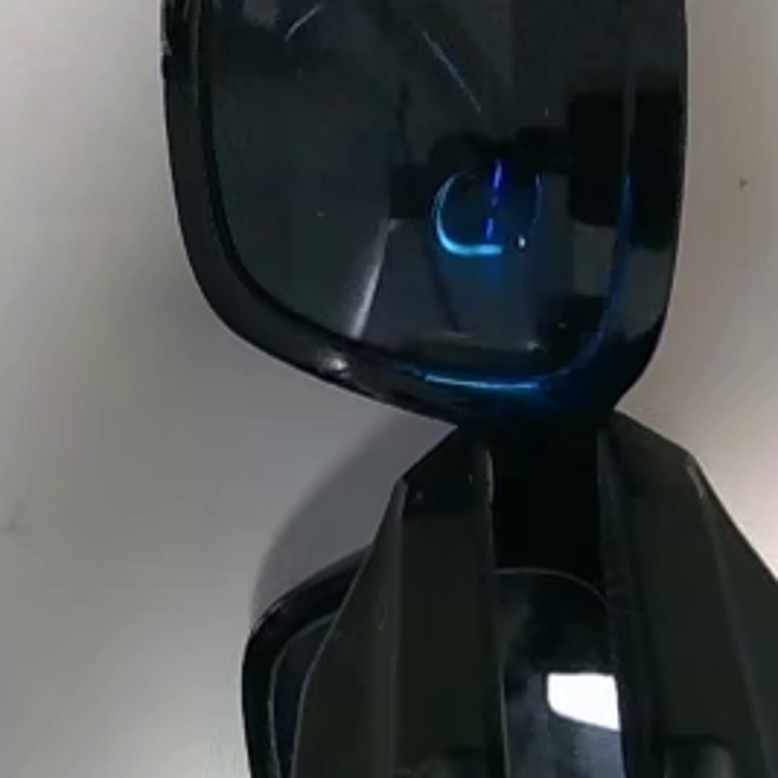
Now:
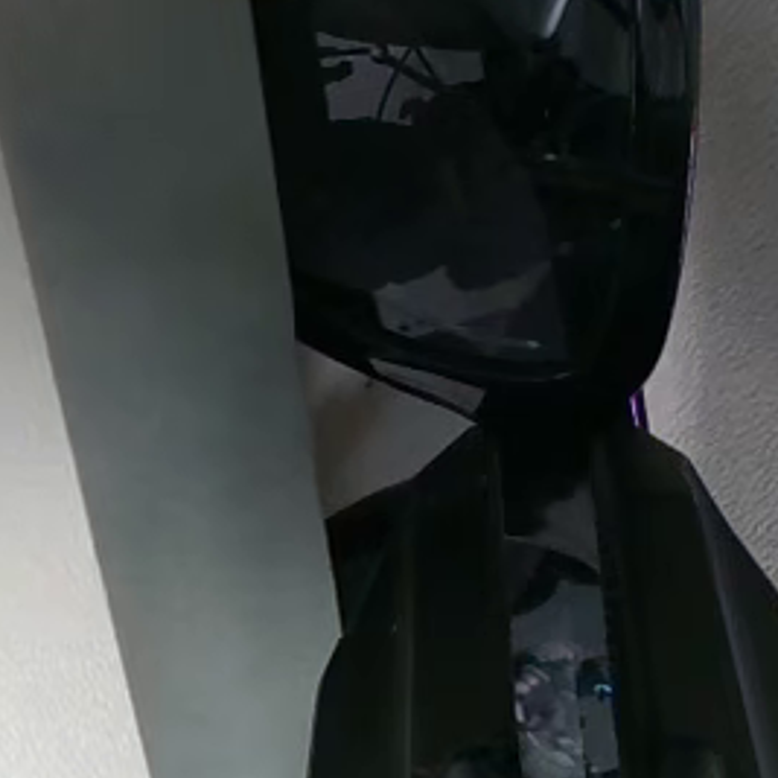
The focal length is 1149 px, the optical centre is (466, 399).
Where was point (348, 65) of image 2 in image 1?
moved
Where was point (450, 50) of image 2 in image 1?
moved
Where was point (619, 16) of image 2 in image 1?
moved
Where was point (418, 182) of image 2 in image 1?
moved
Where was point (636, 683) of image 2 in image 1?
on the gripper
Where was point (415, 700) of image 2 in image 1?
on the gripper
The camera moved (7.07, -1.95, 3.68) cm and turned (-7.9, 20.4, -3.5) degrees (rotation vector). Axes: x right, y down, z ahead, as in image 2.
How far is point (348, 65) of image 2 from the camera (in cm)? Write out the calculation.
Match in image 1: it moved, so can't triangulate
Depth by eye ≈ 11.2 cm
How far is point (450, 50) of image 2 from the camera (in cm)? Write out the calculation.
Match in image 1: it moved, so can't triangulate
Depth by eye ≈ 11.0 cm
